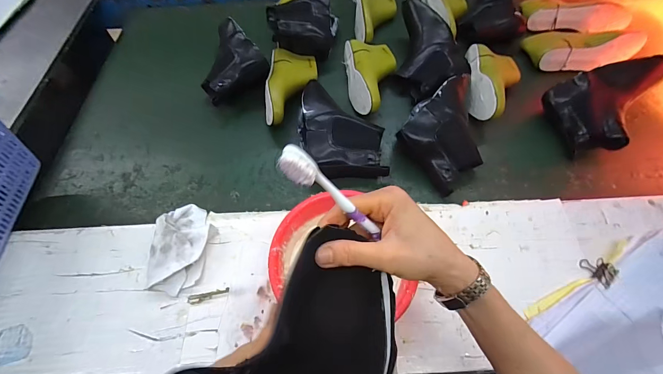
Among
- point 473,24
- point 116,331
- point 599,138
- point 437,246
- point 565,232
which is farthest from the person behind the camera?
point 473,24

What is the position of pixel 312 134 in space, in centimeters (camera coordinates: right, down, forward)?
(-3.5, -9.9, 57.2)

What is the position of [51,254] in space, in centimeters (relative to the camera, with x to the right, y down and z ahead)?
(-44.5, 10.7, 48.2)

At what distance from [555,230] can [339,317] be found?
0.42 m

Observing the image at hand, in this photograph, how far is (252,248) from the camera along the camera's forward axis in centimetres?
47.8

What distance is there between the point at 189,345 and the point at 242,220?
19.0 cm

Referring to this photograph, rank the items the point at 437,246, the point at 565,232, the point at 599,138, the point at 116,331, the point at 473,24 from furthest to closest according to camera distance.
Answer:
1. the point at 473,24
2. the point at 599,138
3. the point at 565,232
4. the point at 116,331
5. the point at 437,246

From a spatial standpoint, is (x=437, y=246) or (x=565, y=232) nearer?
(x=437, y=246)

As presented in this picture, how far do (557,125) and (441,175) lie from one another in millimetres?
280

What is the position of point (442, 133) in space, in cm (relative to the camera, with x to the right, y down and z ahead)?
(20.0, -9.6, 55.0)

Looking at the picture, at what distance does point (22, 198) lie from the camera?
1.667 ft

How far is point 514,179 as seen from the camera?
0.57m

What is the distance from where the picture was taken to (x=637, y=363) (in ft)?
1.28

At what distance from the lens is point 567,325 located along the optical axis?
41.1 centimetres

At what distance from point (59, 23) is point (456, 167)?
1.06 metres

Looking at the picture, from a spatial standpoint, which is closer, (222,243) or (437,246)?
(437,246)

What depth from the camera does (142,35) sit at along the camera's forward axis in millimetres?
886

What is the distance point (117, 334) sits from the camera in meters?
0.43

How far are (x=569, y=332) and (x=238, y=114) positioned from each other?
68.8cm

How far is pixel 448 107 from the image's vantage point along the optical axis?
0.57 m

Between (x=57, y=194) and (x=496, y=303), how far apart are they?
73.9 cm

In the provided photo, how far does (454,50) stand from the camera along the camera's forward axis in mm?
680

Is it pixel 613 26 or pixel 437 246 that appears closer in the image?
pixel 437 246
